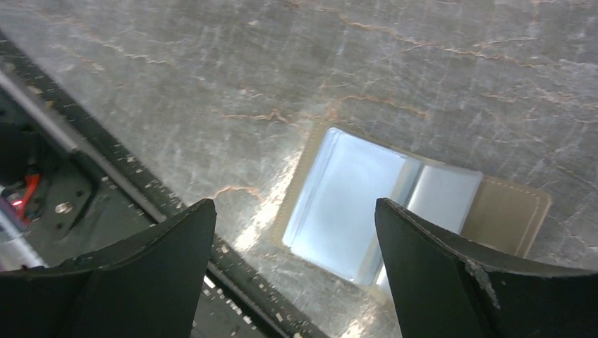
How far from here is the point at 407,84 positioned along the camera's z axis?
218 mm

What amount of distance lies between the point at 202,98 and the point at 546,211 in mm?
267

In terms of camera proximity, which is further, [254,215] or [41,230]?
[41,230]

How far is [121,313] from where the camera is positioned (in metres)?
0.07

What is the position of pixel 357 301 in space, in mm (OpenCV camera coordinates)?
(44, 96, 222)

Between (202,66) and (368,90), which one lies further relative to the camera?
(202,66)

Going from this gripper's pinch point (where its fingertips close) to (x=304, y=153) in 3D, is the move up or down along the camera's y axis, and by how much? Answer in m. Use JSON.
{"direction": "up", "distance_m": 0.030}

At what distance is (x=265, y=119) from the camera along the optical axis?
0.25 meters

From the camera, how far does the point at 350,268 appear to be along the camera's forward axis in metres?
0.21

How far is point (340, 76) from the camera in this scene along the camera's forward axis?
0.762ft

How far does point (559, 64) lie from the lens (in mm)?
193

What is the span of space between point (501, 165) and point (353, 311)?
0.473 feet

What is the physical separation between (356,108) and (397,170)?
0.06 m

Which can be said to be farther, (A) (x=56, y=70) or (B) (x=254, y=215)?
(A) (x=56, y=70)

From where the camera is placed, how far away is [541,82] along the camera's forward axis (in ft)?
0.64

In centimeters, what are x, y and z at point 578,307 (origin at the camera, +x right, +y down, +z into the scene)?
(4.3, 2.1, 4.6)

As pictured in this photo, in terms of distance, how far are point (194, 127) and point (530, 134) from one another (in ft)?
0.83

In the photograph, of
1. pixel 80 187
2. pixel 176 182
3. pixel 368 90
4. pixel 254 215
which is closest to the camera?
pixel 368 90

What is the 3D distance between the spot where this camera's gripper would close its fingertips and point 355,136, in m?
0.09

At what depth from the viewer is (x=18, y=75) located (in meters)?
0.34

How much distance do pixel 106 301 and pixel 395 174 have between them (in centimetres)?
17.9

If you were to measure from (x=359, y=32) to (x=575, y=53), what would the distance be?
0.14 m

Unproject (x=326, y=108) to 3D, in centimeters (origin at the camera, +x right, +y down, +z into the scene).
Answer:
(2.2, -4.7, 23.4)

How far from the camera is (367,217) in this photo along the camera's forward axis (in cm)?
21.1

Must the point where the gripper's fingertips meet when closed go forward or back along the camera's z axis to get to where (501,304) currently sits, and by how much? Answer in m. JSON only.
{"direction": "back", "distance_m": 0.092}

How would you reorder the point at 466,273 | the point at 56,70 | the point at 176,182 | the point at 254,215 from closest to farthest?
the point at 466,273
the point at 254,215
the point at 176,182
the point at 56,70

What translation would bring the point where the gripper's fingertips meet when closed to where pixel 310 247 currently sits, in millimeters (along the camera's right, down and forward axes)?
(11, 39, 71)
